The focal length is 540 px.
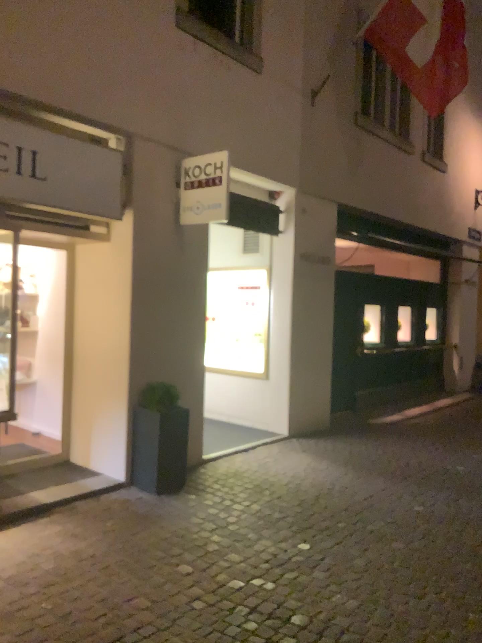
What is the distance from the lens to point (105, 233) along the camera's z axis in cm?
484

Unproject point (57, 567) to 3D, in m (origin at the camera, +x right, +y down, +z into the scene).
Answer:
(-1.13, 1.56, 3.34)

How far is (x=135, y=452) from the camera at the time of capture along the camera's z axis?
4.78m

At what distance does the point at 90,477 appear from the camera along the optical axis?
4.77 meters

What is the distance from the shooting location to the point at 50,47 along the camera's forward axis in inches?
160

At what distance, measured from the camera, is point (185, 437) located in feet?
16.3

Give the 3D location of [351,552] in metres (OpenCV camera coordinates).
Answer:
(0.75, 1.59, 3.63)

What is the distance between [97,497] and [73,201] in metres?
2.42

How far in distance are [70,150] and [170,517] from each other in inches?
117

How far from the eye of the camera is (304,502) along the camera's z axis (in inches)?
177

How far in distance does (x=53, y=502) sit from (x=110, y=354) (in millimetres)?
1354

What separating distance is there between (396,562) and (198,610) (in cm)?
135

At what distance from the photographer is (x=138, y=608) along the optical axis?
9.60ft

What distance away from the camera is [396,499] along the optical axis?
458 cm

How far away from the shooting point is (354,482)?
16.3 feet

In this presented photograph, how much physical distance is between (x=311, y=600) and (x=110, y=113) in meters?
3.91

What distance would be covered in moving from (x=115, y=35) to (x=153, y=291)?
217 cm

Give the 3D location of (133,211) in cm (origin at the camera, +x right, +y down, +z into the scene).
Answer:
(-95, -92, 480)
